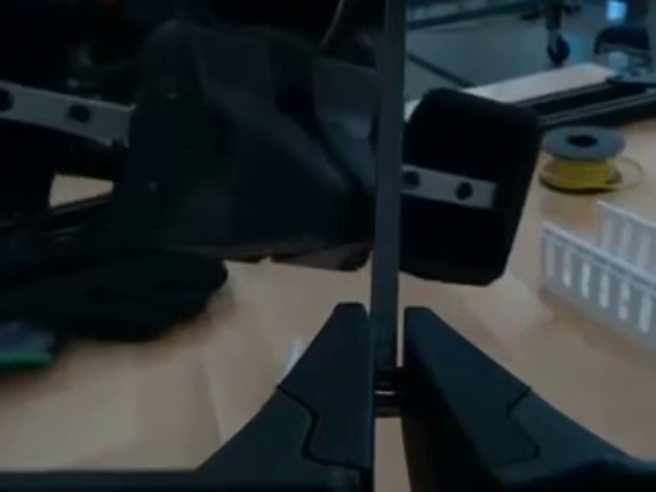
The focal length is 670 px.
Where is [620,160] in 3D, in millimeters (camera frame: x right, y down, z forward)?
(264, -77, 602)

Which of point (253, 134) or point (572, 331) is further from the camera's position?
point (572, 331)

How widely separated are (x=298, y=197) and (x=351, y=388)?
3.43 inches

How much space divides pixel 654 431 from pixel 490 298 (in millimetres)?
134

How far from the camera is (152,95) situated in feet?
0.61

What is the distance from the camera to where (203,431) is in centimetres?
36.8

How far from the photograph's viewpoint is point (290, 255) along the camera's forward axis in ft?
0.55

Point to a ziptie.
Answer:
[384, 99]

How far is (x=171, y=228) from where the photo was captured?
0.19m

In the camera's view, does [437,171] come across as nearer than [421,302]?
Yes

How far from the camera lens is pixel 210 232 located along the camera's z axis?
18.6cm

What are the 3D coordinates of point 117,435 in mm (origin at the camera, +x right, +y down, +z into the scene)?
(-118, 106, 372)

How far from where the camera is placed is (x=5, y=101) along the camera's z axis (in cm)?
18.5

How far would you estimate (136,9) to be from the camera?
0.698ft

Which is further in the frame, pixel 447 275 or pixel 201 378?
pixel 201 378

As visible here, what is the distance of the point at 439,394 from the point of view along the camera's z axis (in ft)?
0.25

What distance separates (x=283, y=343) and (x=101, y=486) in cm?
39.5

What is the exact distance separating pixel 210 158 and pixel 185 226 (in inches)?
0.84
